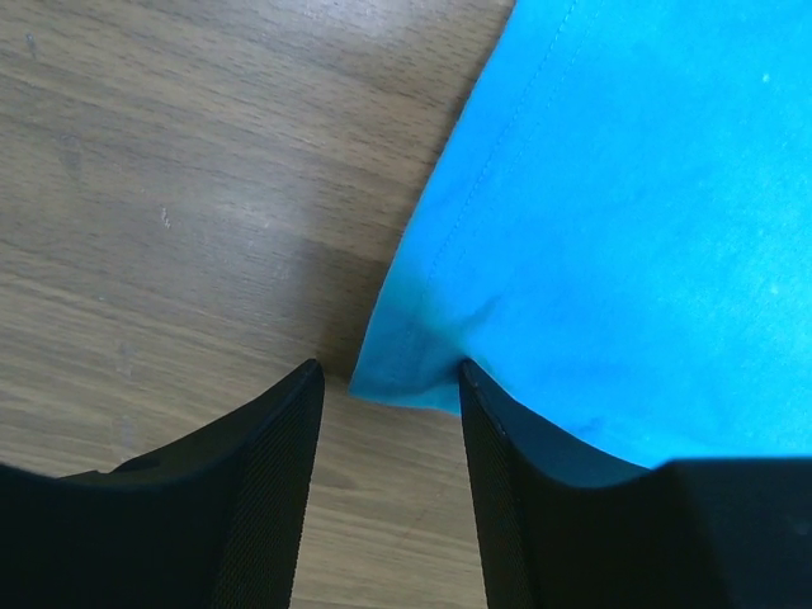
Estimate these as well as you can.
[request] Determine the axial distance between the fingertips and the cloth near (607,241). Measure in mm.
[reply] 20 mm
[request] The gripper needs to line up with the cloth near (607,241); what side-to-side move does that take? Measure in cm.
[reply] right: 6.1 cm
